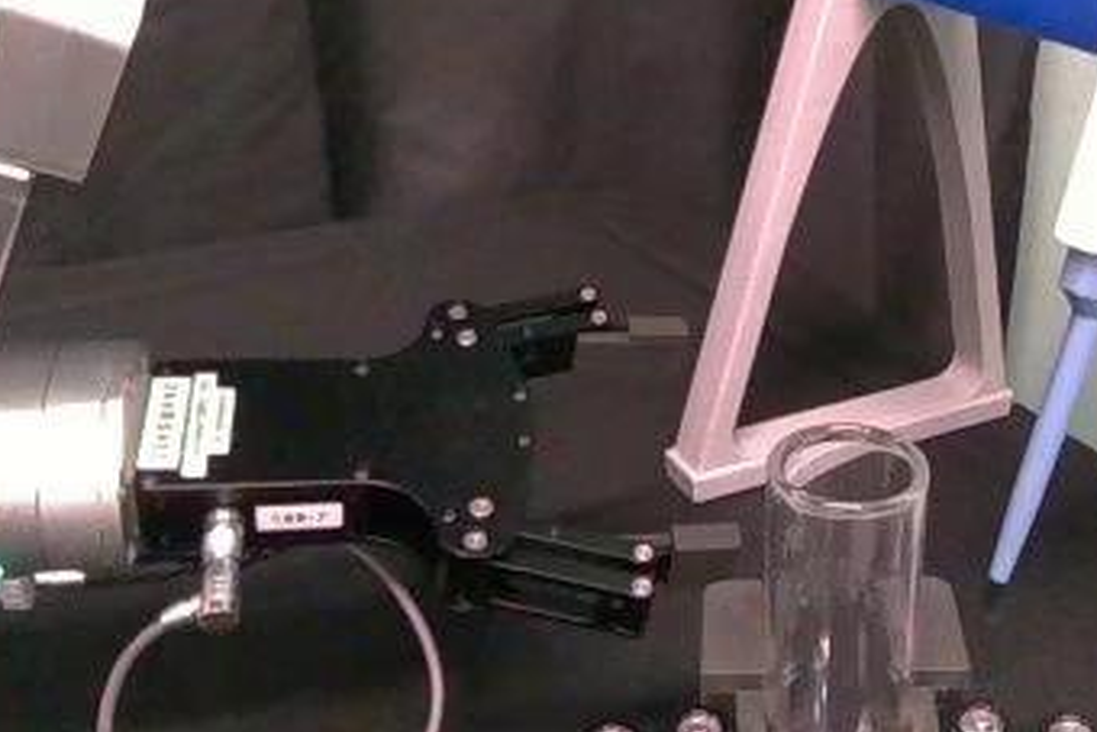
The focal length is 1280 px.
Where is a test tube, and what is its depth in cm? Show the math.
Position in the image: (843, 482)
Opposite edges: (772, 652), (911, 652)
Size in pixels = 911 - 772 = 139 px
Real size ≈ 1.6 cm
Depth = focal length × real size / size in pixels = 1280 × 1.6 / 139 = 14.7 cm
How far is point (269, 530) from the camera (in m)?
0.315
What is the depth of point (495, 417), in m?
0.341
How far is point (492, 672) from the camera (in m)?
0.410
